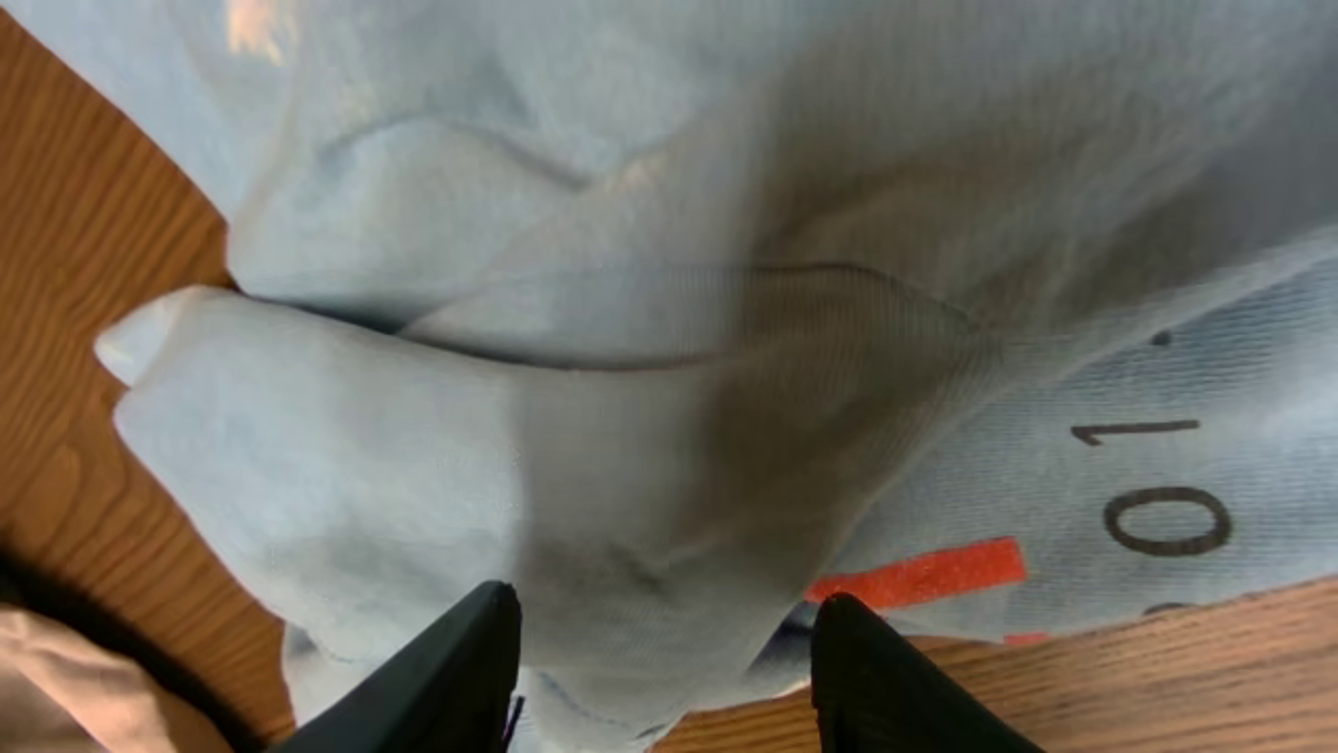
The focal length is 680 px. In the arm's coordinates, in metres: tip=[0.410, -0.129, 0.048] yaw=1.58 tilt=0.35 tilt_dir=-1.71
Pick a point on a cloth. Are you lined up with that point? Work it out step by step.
Cloth: at (782, 302)
Where the gripper would land: (704, 541)
Error right in the image ≈ 0.007 m
Error up in the image ≈ 0.039 m
Image right, in the arm's axes = (cos(yaw), sin(yaw)) = (cos(1.58), sin(1.58)) = (-0.009, 1.000)
Image up, in the arm's axes = (-sin(yaw), cos(yaw)) = (-1.000, -0.009)
Move = error right × image right + error up × image up = 0.007 × (-0.009, 1.000) + 0.039 × (-1.000, -0.009) = (-0.039, 0.007) m
New position = tip + move = (0.410, -0.129) + (-0.039, 0.007) = (0.371, -0.122) m
Length of the move = √((-0.039)² + 0.007²) = 0.040 m
Lined up (within 0.02 m)? 0.040 ≥ 0.02, so no
